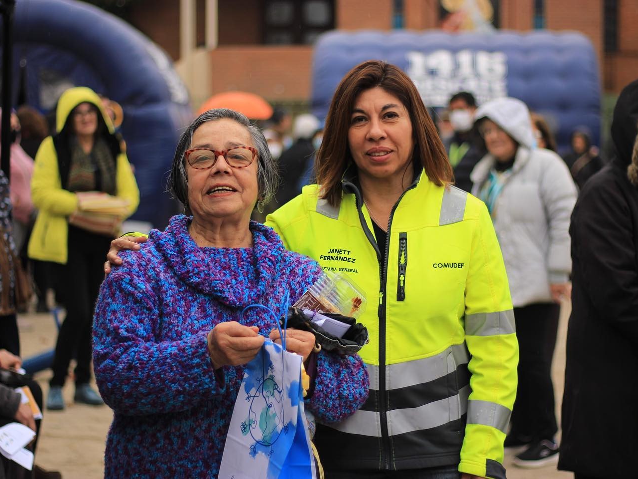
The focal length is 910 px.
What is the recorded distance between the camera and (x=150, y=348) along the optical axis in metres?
2.13

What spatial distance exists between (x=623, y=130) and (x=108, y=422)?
152 inches

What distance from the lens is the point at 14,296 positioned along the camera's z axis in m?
4.82

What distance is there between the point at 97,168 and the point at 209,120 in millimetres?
4263

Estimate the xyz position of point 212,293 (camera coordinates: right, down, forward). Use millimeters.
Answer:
(-260, 131, 2216)

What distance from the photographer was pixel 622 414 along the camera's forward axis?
320cm

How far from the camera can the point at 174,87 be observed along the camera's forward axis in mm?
12735

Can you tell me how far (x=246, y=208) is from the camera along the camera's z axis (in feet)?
7.85

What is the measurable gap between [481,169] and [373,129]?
9.61 ft

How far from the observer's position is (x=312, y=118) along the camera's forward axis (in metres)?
11.0

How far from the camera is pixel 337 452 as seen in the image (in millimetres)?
2572

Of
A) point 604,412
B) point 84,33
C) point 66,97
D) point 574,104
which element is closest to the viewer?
point 604,412

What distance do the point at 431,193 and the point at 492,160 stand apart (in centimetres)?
283

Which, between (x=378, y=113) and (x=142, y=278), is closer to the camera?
(x=142, y=278)

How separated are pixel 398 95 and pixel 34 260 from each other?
786cm

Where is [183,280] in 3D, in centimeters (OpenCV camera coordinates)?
(-33, 10, 224)

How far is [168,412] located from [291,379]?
339 mm

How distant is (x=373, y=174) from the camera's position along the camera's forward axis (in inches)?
108

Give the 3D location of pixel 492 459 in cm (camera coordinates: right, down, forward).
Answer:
(49, 62, 258)

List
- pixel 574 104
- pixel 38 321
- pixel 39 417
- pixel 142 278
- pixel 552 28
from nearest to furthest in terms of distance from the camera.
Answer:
pixel 142 278
pixel 39 417
pixel 38 321
pixel 574 104
pixel 552 28

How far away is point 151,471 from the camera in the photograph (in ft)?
7.15

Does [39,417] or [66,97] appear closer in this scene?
[39,417]

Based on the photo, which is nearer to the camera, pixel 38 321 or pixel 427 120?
pixel 427 120
